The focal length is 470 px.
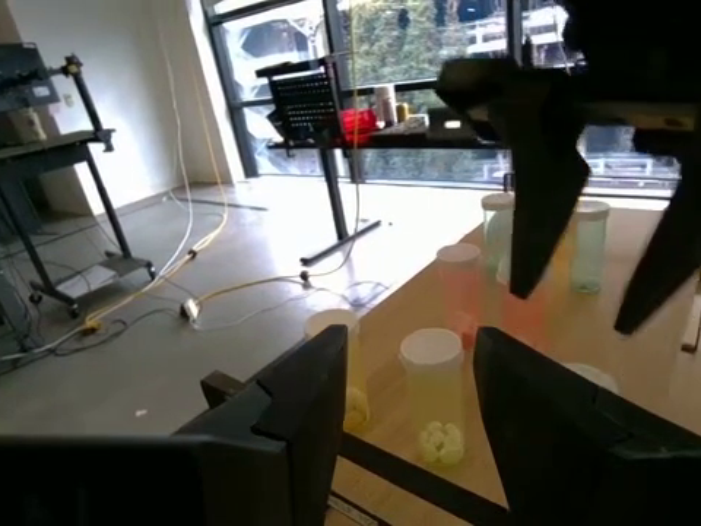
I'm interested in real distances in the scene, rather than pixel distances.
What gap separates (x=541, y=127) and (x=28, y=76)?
13.748 ft

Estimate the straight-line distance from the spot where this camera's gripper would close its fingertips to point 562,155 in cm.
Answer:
13.7

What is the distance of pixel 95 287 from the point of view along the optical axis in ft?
11.02

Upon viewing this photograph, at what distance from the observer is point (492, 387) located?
91 mm

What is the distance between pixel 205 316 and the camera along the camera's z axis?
276.4cm

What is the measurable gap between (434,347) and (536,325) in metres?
0.13

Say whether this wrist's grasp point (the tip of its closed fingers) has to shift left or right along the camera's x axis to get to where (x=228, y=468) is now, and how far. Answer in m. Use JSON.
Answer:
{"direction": "left", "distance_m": 0.025}

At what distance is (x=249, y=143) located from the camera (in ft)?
17.77

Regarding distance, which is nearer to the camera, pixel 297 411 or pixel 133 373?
pixel 297 411

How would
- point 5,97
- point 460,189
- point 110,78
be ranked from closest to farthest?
1. point 5,97
2. point 460,189
3. point 110,78

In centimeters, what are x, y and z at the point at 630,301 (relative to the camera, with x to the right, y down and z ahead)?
(10.5, 1.4, 17.1)

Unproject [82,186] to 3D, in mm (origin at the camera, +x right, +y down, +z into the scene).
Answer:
(-2722, -780, 4908)

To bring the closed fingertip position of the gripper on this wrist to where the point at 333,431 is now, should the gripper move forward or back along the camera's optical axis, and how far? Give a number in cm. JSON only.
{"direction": "back", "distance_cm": 2.1}

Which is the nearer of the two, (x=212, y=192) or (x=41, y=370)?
(x=41, y=370)

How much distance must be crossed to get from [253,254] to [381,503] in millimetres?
3466

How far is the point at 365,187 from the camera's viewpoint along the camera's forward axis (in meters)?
4.67

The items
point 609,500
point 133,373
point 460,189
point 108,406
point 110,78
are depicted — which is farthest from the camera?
point 110,78

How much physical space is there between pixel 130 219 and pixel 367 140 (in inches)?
133.52

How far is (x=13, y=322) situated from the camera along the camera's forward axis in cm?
302.8

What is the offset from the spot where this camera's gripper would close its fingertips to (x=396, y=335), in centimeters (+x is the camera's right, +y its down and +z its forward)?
(1.6, 2.9, 21.0)

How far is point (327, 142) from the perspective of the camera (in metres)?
2.99

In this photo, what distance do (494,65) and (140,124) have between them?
18.860ft

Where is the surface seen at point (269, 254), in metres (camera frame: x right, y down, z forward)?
(-0.595, -0.059, 3.530)

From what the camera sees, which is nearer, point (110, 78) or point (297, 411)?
point (297, 411)

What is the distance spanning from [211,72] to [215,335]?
12.069 feet

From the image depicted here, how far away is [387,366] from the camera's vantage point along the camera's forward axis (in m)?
0.29

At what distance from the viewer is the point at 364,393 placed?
0.26 meters
